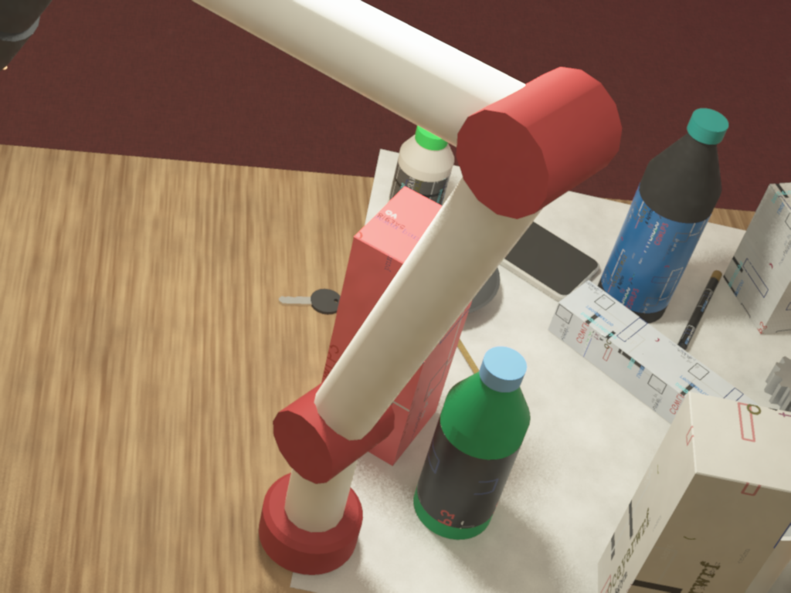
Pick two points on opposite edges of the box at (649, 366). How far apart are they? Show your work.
Real size ≈ 5.5 cm
Opposite edges: (631, 392), (669, 340)
Size in the image = √((669 − 631)² + (392 − 340)²) = 64 px
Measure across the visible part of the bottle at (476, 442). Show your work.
Real size ≈ 5.9 cm
Opposite edges: (436, 429), (516, 455)
Size in the image = √((516 − 436)² + (455 − 429)²) = 84 px
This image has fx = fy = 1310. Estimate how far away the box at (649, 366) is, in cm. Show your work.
Distance from the camera = focal length × real size ÷ size in the image = 1310 × 5.5 ÷ 64 = 112.6 cm
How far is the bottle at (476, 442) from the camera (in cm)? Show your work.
Distance from the camera = focal length × real size ÷ size in the image = 1310 × 5.9 ÷ 84 = 92.0 cm
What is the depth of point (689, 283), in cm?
122.7
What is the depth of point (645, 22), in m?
3.143
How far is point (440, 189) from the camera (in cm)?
118.0
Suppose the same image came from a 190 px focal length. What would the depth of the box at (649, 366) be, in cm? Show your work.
Distance from the camera = focal length × real size ÷ size in the image = 190 × 5.5 ÷ 64 = 16.3 cm
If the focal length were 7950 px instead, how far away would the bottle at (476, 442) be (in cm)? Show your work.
Distance from the camera = focal length × real size ÷ size in the image = 7950 × 5.9 ÷ 84 = 558.4 cm
